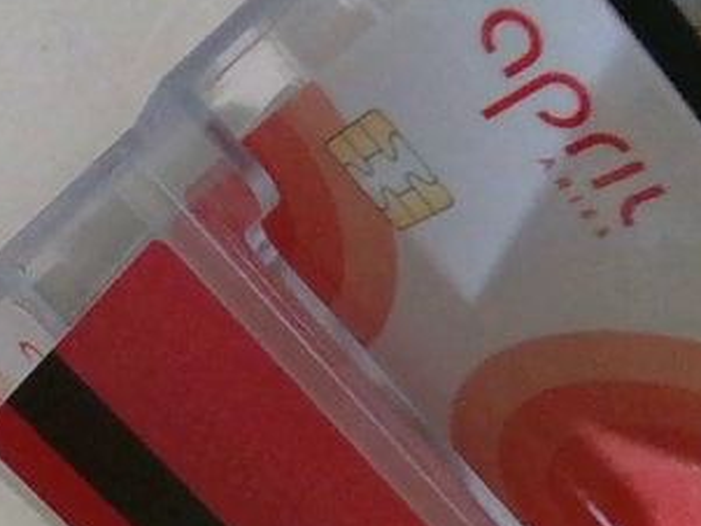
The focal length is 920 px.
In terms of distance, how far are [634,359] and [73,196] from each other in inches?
3.79

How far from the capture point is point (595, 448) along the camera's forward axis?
87mm

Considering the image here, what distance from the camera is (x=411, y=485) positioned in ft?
0.32

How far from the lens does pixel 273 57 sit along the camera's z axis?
0.08 meters

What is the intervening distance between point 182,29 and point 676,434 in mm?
100

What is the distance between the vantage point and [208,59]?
14.6 centimetres

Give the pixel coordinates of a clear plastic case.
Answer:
(192,129)

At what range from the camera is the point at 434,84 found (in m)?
0.07

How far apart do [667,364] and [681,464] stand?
0.038 ft

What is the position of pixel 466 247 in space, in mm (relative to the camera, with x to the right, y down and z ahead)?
(10, -1, 80)

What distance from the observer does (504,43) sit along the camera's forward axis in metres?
0.07

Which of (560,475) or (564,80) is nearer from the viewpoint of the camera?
(564,80)

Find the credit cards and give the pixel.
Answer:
[215,457]

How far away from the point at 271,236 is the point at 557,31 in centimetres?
3.6

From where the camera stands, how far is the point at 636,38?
0.07 m

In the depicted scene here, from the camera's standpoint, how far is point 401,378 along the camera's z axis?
9.4cm

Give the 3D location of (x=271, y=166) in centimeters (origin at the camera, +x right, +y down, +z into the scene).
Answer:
(-0.7, -0.9, 8.5)

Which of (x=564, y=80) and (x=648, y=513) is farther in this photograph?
(x=648, y=513)
